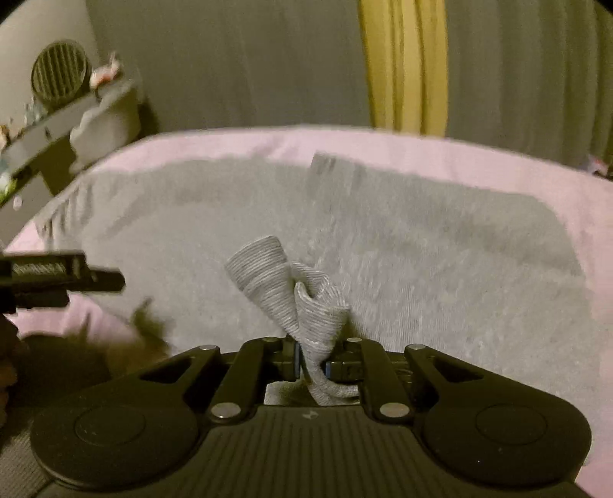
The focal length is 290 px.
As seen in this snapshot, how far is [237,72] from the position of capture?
105.9cm

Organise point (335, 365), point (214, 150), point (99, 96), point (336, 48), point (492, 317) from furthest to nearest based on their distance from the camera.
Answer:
point (99, 96) > point (336, 48) > point (214, 150) > point (492, 317) > point (335, 365)

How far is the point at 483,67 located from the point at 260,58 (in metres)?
0.910

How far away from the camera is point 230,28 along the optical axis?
89.4cm

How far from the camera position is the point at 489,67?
2.314 ft

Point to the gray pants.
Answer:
(383,245)

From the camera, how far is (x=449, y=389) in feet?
0.203

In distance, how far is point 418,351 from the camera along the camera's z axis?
0.086 metres

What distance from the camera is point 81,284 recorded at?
0.136 metres

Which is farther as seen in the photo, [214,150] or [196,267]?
[214,150]

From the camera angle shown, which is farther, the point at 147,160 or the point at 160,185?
the point at 147,160

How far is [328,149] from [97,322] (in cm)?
37.5

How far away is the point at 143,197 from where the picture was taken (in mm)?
353

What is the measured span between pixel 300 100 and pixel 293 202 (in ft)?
3.412

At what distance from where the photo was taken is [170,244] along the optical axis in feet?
0.944

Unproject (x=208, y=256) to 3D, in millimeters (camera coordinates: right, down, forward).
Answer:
(-100, -9, 265)

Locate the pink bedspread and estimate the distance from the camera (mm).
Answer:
(267,144), 437 mm

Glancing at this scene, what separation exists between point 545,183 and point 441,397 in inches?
16.19

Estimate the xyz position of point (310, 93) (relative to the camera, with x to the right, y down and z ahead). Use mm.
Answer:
(-2, -725, 1049)
